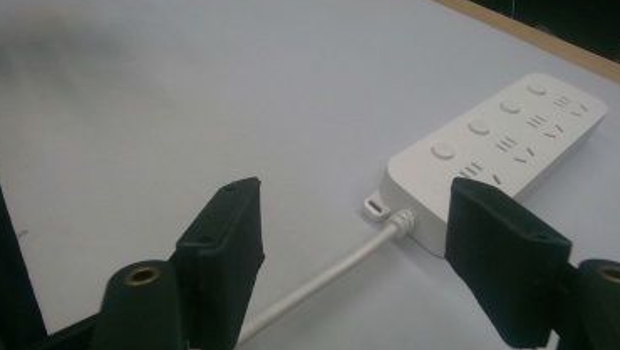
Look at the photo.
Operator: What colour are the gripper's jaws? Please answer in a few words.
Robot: Black or very dark
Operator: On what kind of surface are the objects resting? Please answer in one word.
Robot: Table
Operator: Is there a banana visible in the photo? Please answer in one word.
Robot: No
Operator: is the surface at (387, 47) more distant from the lens than the power strip at (498, 156)
True or false?
Robot: True
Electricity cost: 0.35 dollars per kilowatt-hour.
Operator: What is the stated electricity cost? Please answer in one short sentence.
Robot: The stated electricity cost is 0.35 dollars per kilowatt-hour.
